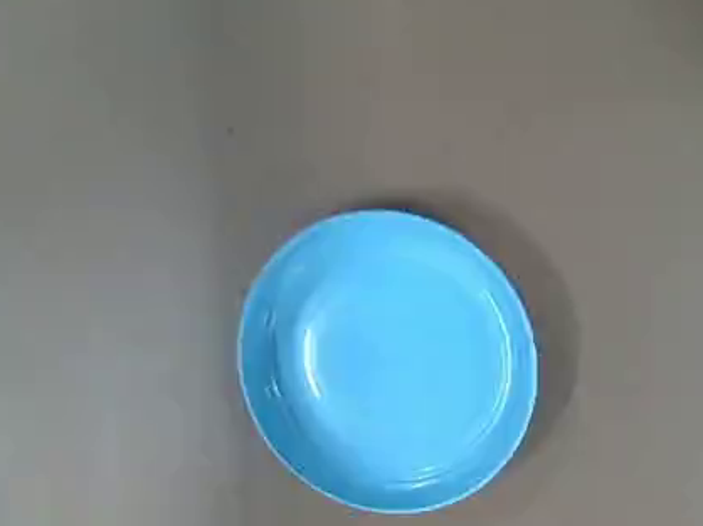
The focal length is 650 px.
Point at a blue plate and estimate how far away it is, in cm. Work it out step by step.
Location: (389, 352)
Endpoints: (388, 210), (388, 511)
Size in pixels = 511 - 210 = 301 px
Actual size ~ 19.4 cm
Depth = focal length * actual size / size in pixels = 650 * 19.4 / 301 = 41.9 cm
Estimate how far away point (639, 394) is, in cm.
37.7
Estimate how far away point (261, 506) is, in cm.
48.4
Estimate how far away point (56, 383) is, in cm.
52.7
